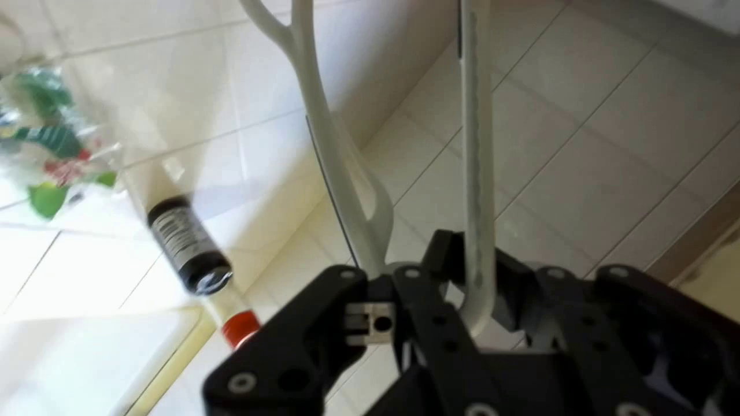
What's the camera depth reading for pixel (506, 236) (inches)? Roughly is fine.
19
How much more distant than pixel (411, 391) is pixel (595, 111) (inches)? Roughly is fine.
15
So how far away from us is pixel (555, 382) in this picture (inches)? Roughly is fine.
3
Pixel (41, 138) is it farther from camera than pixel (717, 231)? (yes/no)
no
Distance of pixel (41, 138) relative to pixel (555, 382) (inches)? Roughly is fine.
14
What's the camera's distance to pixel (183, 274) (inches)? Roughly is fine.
15
